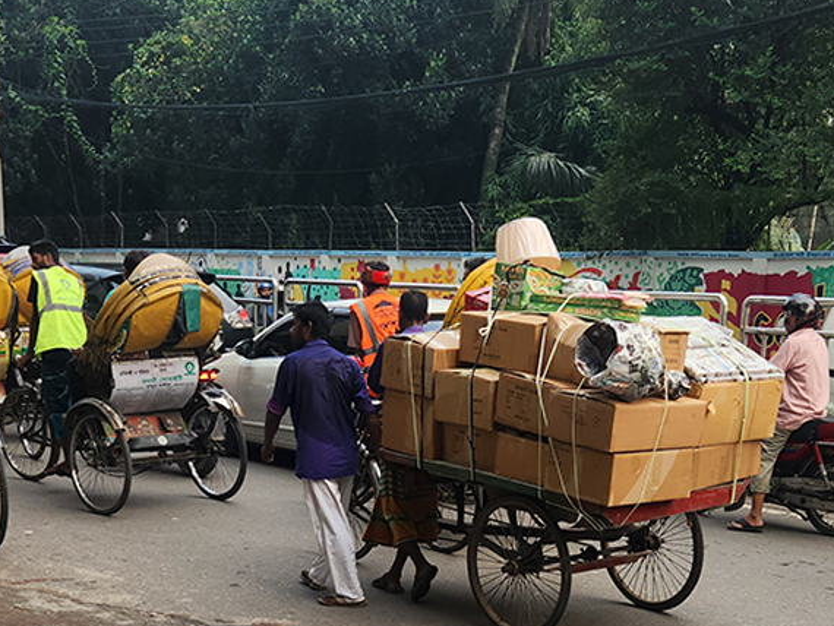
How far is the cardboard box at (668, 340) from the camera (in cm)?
639.5
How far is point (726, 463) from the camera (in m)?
6.66
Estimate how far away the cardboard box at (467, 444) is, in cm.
684.8
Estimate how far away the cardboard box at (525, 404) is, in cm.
645.7
